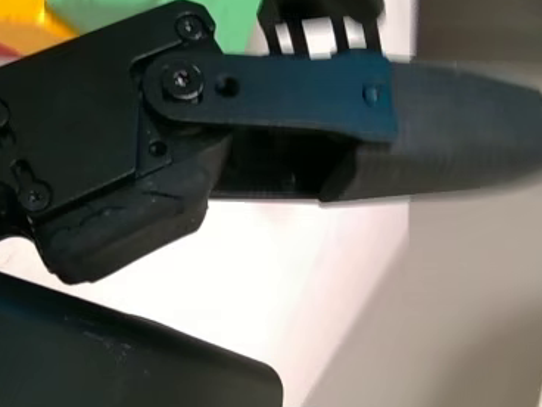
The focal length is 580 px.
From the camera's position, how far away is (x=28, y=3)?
0.19m

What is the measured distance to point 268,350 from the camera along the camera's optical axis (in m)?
0.66

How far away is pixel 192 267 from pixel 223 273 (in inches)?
2.13

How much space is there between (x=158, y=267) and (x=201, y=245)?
55mm

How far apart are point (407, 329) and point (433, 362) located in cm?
7.6

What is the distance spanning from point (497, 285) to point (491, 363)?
0.17 metres

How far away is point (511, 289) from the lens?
1.12 metres

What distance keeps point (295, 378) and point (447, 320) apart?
17.50 inches

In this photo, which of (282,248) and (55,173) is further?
(282,248)

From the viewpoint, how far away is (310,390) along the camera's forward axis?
2.660 feet

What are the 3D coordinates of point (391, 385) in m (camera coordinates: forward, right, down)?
(1.005, 0.207, 0.316)

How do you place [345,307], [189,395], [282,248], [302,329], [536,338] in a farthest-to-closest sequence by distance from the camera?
1. [536,338]
2. [345,307]
3. [302,329]
4. [282,248]
5. [189,395]

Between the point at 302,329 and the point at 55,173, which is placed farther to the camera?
the point at 302,329

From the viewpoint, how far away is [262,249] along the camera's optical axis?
58.5 cm

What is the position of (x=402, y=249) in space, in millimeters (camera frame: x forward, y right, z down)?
(1110, 247, 89)

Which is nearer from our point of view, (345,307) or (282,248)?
(282,248)

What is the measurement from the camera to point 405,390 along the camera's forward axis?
39.29 inches

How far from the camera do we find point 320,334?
79.6 cm

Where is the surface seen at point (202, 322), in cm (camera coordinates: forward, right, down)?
(51.1, -6.2, 10.6)

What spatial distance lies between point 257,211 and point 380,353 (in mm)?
584

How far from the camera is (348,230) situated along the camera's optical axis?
802 mm

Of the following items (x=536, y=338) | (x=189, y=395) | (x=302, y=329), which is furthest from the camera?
(x=536, y=338)

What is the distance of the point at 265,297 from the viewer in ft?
2.02
